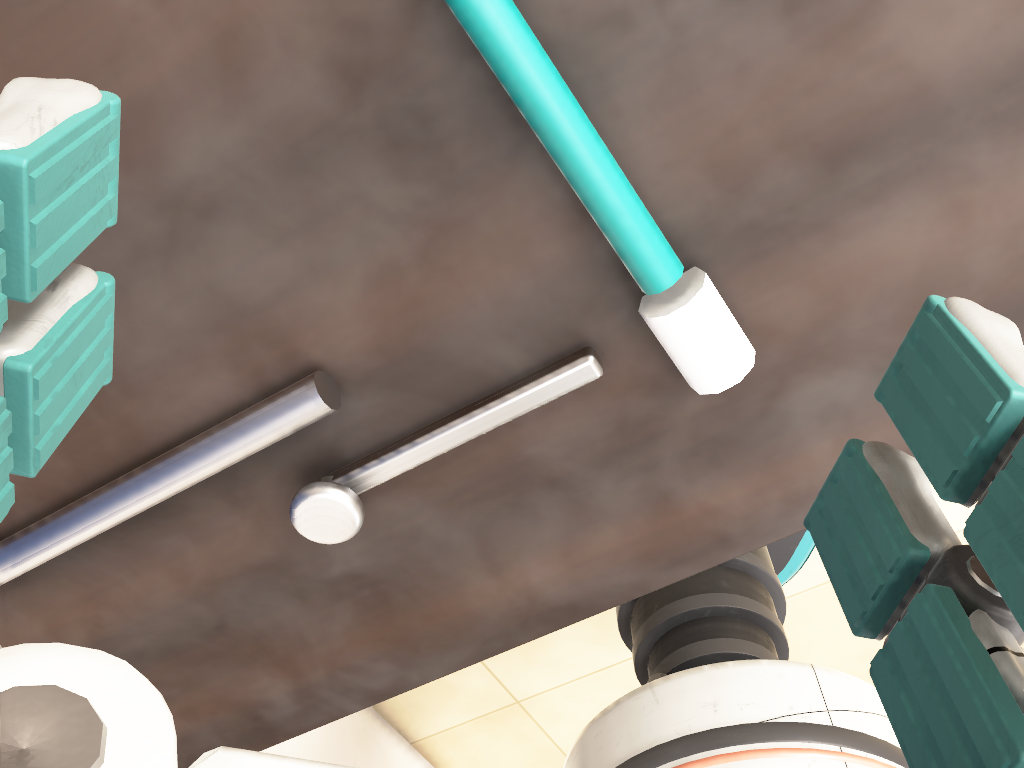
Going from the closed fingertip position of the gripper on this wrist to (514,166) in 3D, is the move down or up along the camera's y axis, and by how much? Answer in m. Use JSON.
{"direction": "up", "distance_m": 0.062}

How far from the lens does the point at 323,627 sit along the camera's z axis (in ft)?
1.372

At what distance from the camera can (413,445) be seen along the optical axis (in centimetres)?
35.2

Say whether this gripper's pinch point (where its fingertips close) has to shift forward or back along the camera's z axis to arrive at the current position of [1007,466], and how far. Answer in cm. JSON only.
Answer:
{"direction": "back", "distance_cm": 3.0}

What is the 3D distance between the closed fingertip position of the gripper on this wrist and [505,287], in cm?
18.0

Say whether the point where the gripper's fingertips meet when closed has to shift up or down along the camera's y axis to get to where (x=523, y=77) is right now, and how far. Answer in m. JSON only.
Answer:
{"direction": "up", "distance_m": 0.081}

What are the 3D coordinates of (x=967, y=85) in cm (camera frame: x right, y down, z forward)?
(14.0, -9.2, 28.9)

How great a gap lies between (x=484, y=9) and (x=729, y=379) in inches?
5.71

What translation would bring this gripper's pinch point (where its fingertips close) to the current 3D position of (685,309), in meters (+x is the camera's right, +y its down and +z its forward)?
(0.057, -0.017, 0.159)

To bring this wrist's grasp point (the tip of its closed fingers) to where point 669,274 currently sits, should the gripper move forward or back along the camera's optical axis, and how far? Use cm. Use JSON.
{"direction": "forward", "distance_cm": 15.8}

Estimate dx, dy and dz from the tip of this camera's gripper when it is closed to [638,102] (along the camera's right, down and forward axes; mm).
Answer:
(40, -80, 143)

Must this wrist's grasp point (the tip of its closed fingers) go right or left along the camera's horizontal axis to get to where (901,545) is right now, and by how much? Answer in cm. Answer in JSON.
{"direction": "right", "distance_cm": 5.8}

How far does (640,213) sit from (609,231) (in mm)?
11

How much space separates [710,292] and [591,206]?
5.1cm

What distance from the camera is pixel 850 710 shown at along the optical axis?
0.662 meters

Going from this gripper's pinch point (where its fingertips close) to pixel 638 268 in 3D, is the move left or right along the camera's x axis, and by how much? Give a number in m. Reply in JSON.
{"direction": "right", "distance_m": 0.042}

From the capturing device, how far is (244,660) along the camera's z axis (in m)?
0.430

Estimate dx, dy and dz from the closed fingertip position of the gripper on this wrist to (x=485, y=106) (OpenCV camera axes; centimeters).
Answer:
(-0.8, -7.9, 14.4)

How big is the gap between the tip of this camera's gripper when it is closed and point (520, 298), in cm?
18.1

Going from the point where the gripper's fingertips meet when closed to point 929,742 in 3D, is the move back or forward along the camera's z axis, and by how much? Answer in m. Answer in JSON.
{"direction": "back", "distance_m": 0.026}
